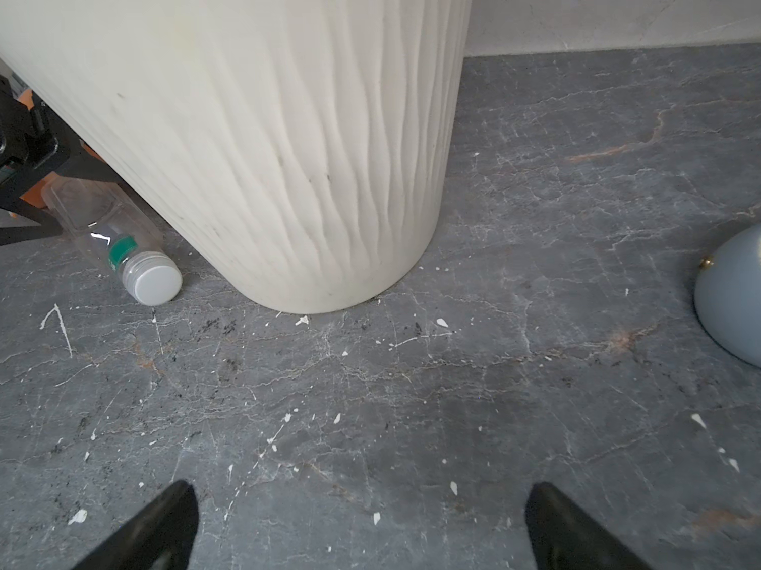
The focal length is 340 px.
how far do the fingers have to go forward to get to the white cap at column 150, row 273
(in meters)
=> 0.191 meters
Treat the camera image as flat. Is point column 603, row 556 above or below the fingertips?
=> below
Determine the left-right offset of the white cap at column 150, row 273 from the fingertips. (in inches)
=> left 6.5 inches
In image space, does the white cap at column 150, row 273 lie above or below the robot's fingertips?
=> above
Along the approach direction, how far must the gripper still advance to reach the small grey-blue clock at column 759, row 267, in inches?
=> 4.6 inches
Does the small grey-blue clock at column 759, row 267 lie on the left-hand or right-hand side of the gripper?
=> right
